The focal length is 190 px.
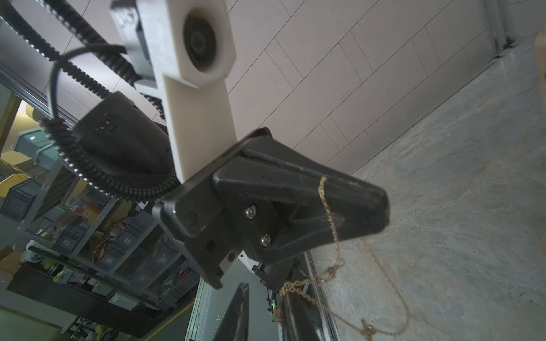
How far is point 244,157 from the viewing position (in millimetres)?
126

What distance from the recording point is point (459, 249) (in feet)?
1.06

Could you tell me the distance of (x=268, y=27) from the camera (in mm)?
516

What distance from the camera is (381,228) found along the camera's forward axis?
0.287ft

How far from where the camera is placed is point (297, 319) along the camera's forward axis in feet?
0.24

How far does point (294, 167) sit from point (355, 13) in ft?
2.03

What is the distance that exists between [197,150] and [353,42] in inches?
24.24

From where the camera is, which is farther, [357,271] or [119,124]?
[357,271]

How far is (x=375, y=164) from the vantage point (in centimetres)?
57.7

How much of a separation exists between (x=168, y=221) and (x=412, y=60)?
74.8 centimetres

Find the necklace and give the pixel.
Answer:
[326,203]

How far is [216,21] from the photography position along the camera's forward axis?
0.09 metres

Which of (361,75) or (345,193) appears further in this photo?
(361,75)

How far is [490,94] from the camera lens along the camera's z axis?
1.480 feet

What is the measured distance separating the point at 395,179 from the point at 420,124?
0.623 ft

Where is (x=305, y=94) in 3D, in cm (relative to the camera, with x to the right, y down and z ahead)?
(12.8, -25.2, 59.7)

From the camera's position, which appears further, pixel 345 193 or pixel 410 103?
pixel 410 103

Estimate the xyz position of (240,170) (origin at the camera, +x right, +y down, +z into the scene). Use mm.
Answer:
(-14, -5, 108)
